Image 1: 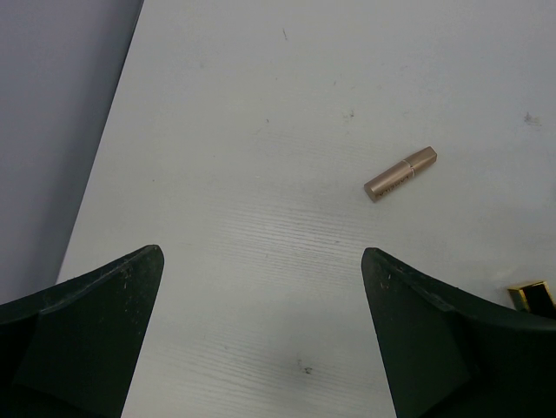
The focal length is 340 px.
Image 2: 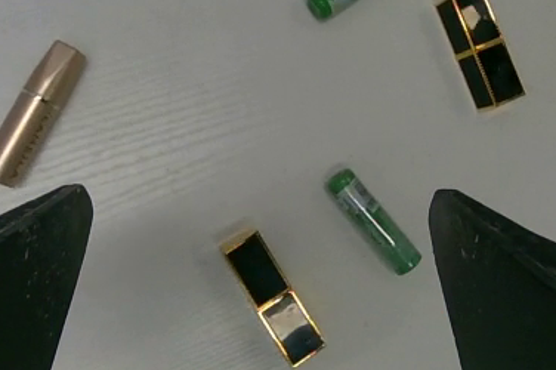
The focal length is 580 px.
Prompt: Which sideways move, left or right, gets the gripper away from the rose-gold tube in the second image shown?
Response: Right.

